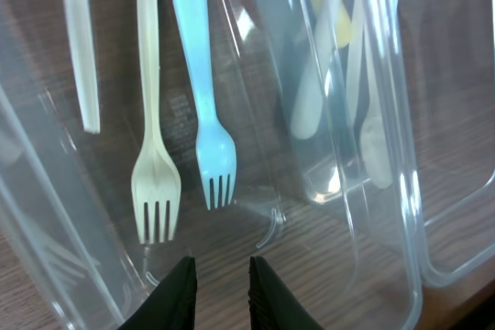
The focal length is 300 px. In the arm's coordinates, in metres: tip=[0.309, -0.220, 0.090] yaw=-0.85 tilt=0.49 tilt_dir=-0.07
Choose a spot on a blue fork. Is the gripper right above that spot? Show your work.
Blue fork: at (215, 145)
Spot straight below the gripper: (171, 207)
Gap right in the image ≈ 0.028 m
Gap up in the image ≈ 0.035 m
Image right, in the arm's axes = (cos(yaw), sin(yaw)) = (cos(-0.85), sin(-0.85)) = (0.660, -0.751)
Image up, in the arm's axes = (-sin(yaw), cos(yaw)) = (0.751, 0.660)
Move = gap right × image right + gap up × image up = 0.028 × (0.660, -0.751) + 0.035 × (0.751, 0.660) = (0.045, 0.002) m
New position = tip + move = (0.309, -0.220) + (0.045, 0.002) = (0.354, -0.218) m
Distance to move = √(0.045² + 0.002²) = 0.045 m
Lined up (within 0.02 m)? 0.045 ≥ 0.02, so no
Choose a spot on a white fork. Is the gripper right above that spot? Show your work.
White fork: at (156, 184)
Spot straight below the gripper: (171, 207)
Gap right in the image ≈ -0.009 m
Gap up in the image ≈ 0.014 m
Image right, in the arm's axes = (cos(yaw), sin(yaw)) = (cos(-0.85), sin(-0.85)) = (0.660, -0.751)
Image up, in the arm's axes = (-sin(yaw), cos(yaw)) = (0.751, 0.660)
Move = gap right × image right + gap up × image up = -0.009 × (0.660, -0.751) + 0.014 × (0.751, 0.660) = (0.005, 0.016) m
New position = tip + move = (0.309, -0.220) + (0.005, 0.016) = (0.314, -0.204) m
Distance to move = √(0.005² + 0.016²) = 0.017 m
Lined up (within 0.02 m)? 0.017 < 0.02, so yes
